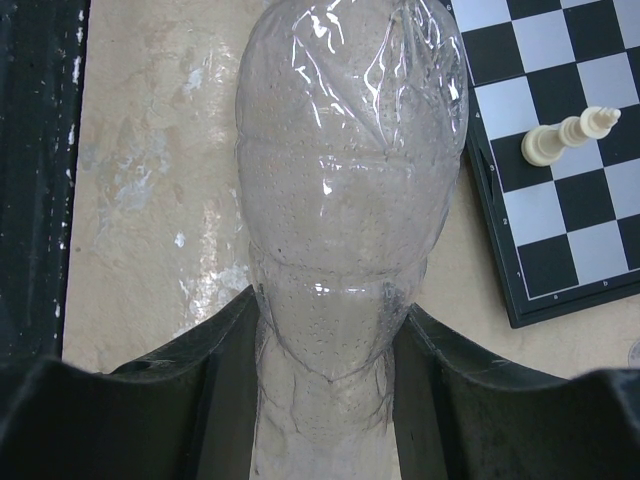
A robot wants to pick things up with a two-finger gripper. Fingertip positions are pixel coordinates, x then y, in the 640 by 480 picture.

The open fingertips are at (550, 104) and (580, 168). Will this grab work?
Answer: Yes

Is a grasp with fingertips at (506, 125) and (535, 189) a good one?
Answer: No

